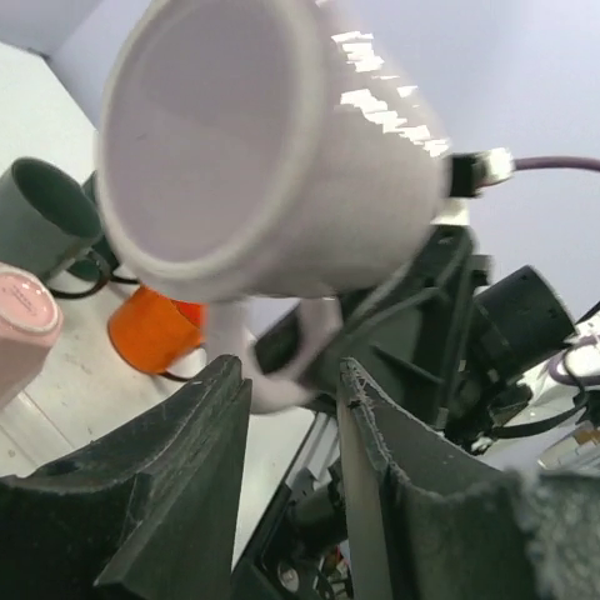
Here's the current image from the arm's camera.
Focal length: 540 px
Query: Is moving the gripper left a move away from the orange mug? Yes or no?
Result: no
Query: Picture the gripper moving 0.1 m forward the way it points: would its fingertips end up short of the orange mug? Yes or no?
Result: yes
